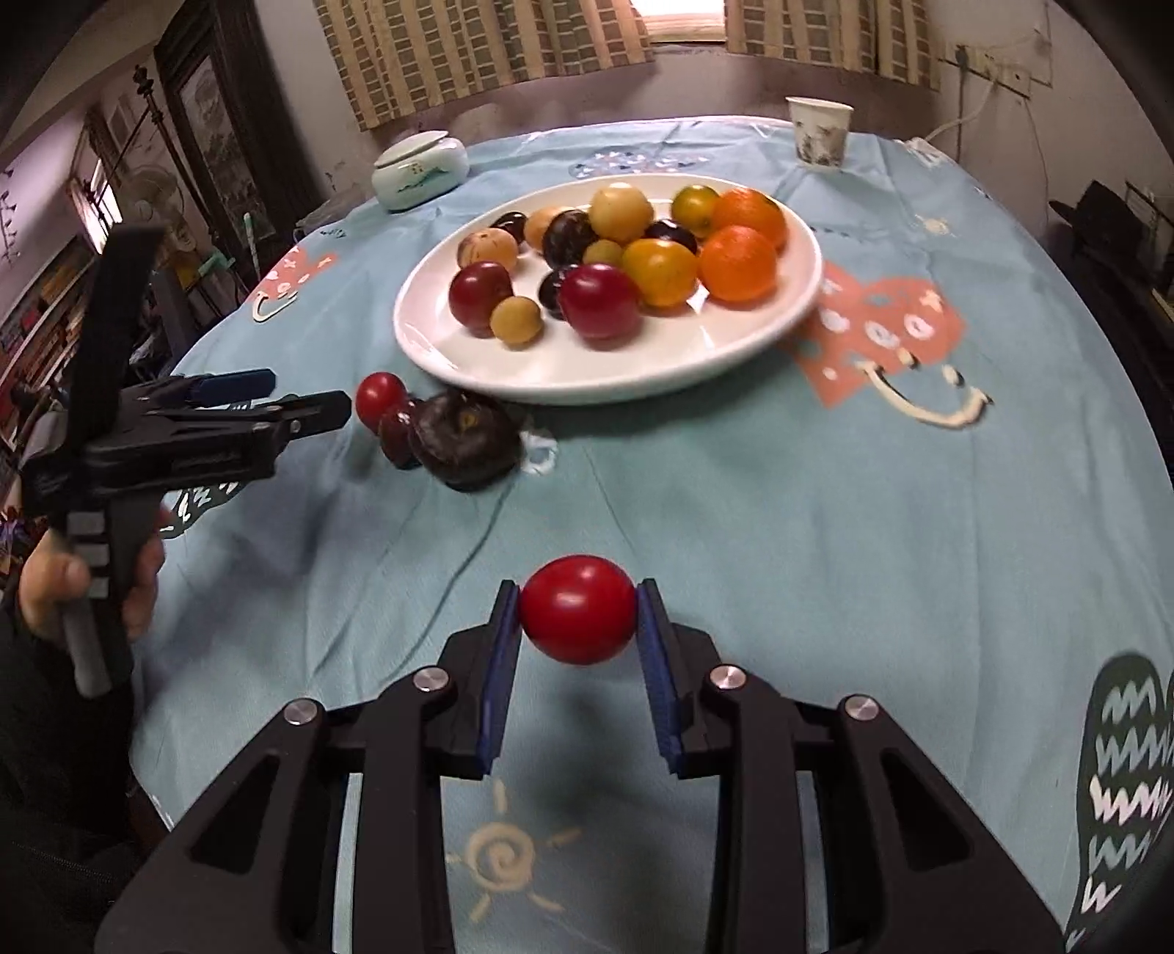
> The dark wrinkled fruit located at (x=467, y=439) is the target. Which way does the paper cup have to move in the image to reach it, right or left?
left
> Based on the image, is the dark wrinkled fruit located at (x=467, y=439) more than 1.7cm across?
yes
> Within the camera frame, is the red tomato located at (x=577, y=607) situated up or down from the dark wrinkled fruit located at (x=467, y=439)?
down
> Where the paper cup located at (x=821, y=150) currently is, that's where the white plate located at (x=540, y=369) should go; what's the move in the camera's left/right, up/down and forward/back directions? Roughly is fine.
right: 27cm, up: 29cm, forward: 10cm
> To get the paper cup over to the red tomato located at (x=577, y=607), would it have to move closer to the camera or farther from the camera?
closer
